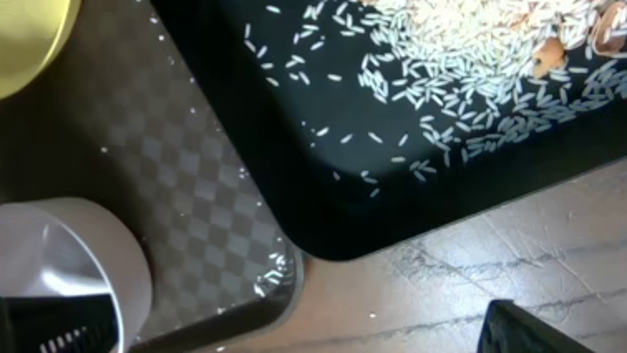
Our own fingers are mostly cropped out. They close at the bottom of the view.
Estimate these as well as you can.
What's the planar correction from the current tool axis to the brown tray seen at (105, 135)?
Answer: It's 8.0 centimetres left and 5.3 centimetres down.
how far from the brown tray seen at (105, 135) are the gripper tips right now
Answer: Looks like 23.9 centimetres.
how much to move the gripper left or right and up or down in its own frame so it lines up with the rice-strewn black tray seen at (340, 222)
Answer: Shift 4.7 centimetres right and 6.5 centimetres down.
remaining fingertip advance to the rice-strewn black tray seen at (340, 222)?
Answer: That'd be 14.3 centimetres.
